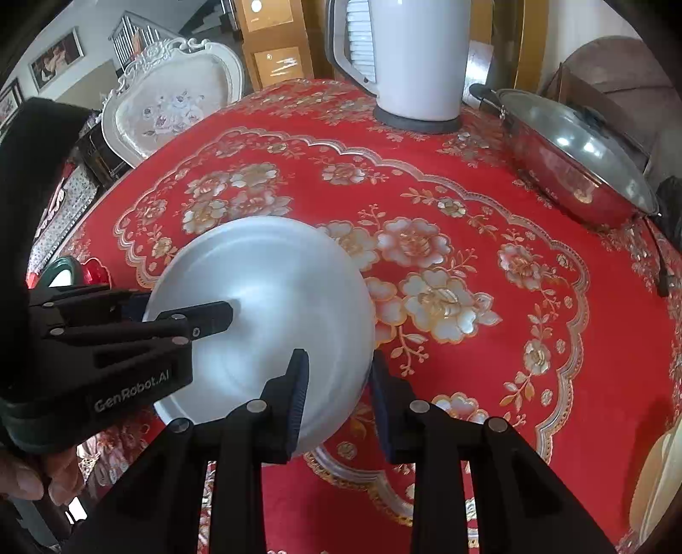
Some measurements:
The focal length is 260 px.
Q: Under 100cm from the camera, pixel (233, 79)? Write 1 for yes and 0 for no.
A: 1
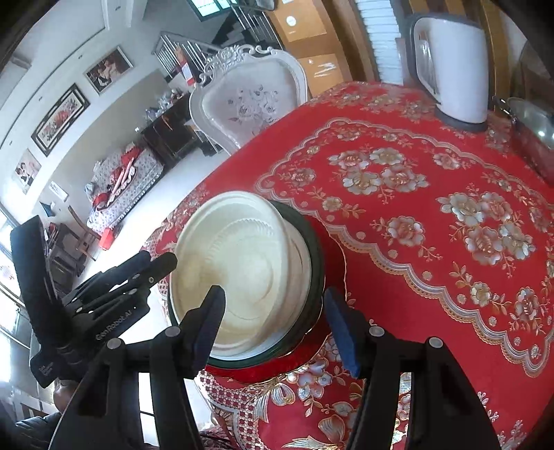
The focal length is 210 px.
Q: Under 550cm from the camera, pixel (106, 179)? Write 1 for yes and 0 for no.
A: 1
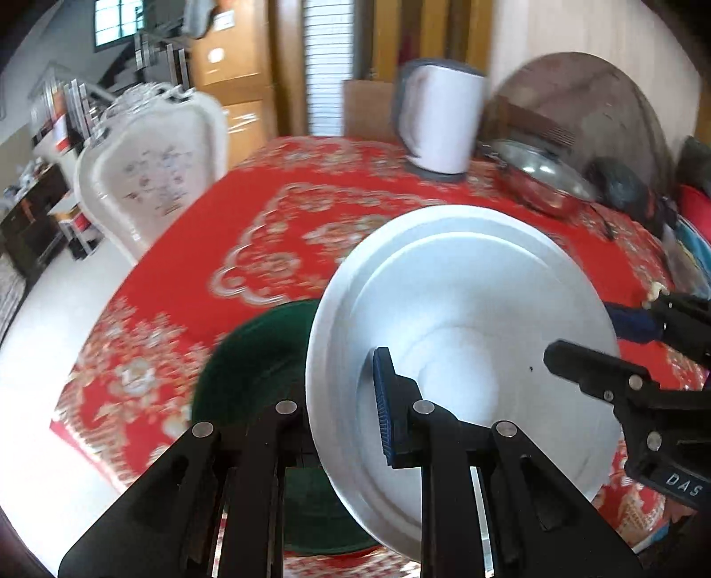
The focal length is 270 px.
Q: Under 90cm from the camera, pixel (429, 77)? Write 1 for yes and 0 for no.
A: 1
